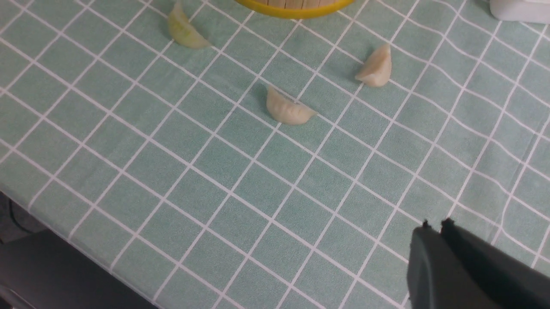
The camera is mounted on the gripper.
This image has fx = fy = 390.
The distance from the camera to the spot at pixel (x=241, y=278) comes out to 359 millimeters.
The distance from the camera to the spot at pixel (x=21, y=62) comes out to 398 millimeters.
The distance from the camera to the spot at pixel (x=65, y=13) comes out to 417 millimeters.
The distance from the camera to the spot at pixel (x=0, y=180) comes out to 366 millimeters.
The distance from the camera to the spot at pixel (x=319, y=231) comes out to 375 millimeters.
